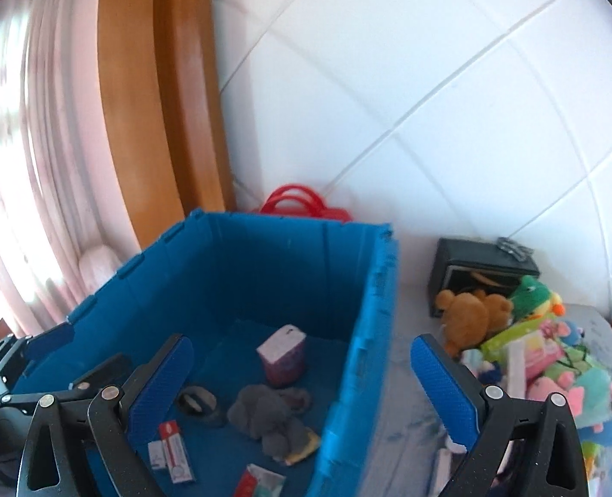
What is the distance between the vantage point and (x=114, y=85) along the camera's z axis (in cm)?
50.8

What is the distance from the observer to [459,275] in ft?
1.72

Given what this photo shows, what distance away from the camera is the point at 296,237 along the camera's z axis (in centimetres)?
48.3

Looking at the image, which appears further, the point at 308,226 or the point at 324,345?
the point at 324,345

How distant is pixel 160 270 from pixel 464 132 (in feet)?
2.27

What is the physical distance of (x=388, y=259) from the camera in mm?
337

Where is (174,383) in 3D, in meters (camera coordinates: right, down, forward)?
(-0.051, 0.052, 0.084)

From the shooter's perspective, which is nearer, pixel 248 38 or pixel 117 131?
pixel 248 38

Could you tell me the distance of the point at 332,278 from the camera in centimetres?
50.0

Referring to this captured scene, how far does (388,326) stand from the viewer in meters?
0.26

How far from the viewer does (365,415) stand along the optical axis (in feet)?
0.56

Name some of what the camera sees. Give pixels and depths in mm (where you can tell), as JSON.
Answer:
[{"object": "green plush", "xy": [531, 292]}, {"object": "grey plush toy", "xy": [270, 411], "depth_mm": 363}, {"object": "flat wipes packet", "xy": [258, 495]}, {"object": "red-and-white box", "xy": [174, 450], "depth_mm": 327}, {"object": "counter", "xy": [397, 419], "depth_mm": 398}, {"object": "blue crate", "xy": [238, 291], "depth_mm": 602}]

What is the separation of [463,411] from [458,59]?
0.64m

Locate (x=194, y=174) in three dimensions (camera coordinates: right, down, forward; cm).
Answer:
(-29.8, -20.0, 65.1)

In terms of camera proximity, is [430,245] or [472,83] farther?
[430,245]

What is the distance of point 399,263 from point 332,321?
0.28 m

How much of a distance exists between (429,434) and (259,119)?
800 millimetres

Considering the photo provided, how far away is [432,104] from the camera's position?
47.7cm
